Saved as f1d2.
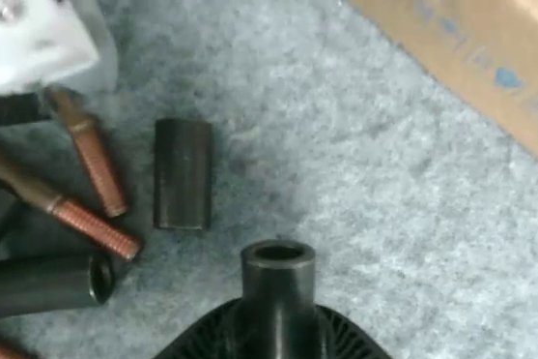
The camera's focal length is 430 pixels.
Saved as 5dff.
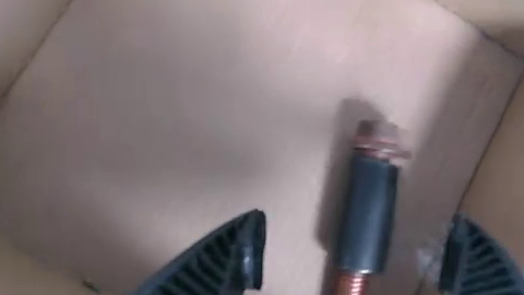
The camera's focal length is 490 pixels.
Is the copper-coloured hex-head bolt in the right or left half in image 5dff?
right
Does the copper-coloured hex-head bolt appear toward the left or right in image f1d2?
left
